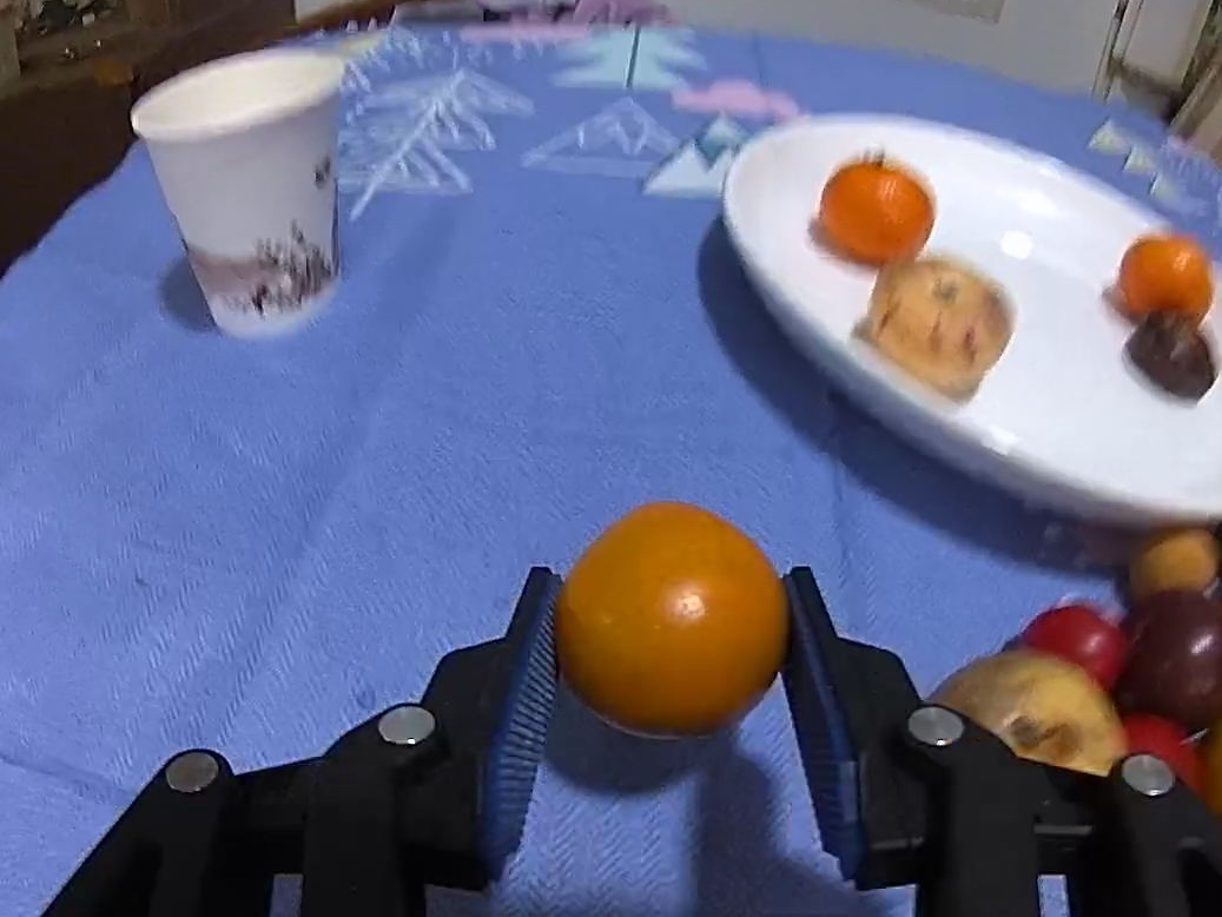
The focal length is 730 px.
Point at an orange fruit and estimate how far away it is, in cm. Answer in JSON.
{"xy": [669, 617], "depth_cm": 10.0}
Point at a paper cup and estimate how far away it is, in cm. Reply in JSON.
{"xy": [255, 196], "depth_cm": 18.8}
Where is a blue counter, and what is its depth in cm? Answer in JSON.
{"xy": [325, 461], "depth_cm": 18.7}
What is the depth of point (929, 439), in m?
0.187
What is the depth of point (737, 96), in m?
0.423
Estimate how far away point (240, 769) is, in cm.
12.1
